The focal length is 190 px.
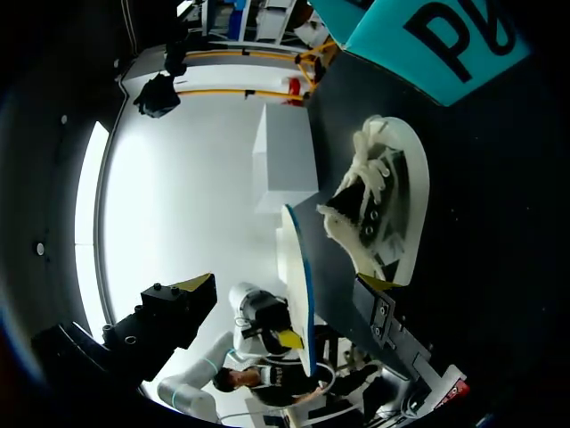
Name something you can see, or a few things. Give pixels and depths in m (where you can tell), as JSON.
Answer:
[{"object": "shoe", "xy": [379, 209], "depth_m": 0.193}, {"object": "insole", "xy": [297, 284]}]

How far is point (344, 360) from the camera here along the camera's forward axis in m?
1.349

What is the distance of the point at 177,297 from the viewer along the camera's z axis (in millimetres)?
68

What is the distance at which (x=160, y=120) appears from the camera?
4.919ft

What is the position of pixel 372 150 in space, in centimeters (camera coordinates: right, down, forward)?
(10.7, -7.7, 20.9)

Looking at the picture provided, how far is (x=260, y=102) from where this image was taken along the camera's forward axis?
179.3 centimetres

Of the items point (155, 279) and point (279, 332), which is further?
point (155, 279)

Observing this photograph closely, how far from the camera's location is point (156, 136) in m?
1.462

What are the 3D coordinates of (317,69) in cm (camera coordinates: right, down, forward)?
(35.5, -163.1, 170.1)

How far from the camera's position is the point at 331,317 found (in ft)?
1.433

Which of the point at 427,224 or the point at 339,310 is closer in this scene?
the point at 427,224

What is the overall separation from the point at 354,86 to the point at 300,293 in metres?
0.388

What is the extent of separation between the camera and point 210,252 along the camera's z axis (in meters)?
1.446

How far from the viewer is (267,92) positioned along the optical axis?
1324mm

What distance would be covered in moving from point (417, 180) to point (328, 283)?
36.1cm

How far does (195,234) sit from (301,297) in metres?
1.468

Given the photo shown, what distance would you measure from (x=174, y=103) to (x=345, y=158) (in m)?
1.419
